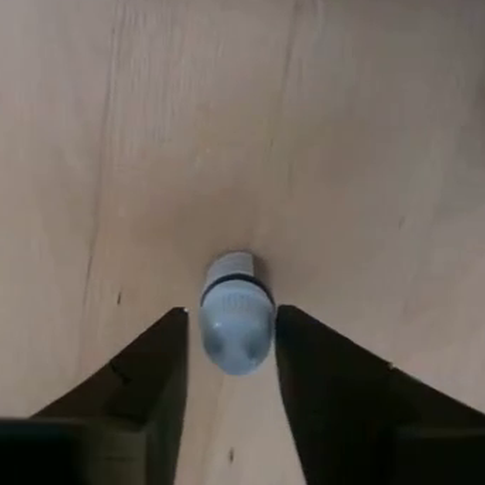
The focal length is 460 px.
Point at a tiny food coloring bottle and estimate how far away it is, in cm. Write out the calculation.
Location: (234, 311)
Endpoints: (198, 312), (276, 312)
Size in the image = 276 - 198 = 78 px
True size ≈ 1.8 cm
Distance from the camera = focal length × true size / size in the image = 460 × 1.8 / 78 = 10.6 cm
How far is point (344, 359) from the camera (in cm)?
7.7
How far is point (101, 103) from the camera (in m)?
0.128
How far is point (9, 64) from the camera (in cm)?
12.7
